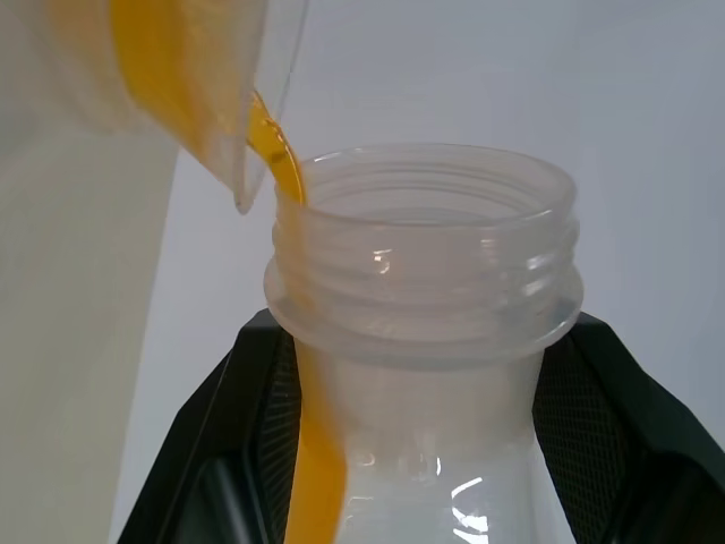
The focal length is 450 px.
How far away does pixel <338, 422> sit from the point where this was shot? Round it. Tell me briefly.
Answer:
The distance from the camera to pixel <338, 422> is 8 centimeters.
How far away does pixel <256, 320> sit from the point where this was shot? Round it. Tell me briefly.
Answer:
The distance from the camera to pixel <256, 320> is 8 centimeters.
How far away does pixel <521, 401> sit from the point where this was shot? Round it. Tell me briefly.
Answer:
The distance from the camera to pixel <521, 401> is 8 centimeters.
How far away does pixel <219, 397> sit from the point where this was shot? Round it. Tell me briefly.
Answer:
The distance from the camera to pixel <219, 397> is 6 centimeters.
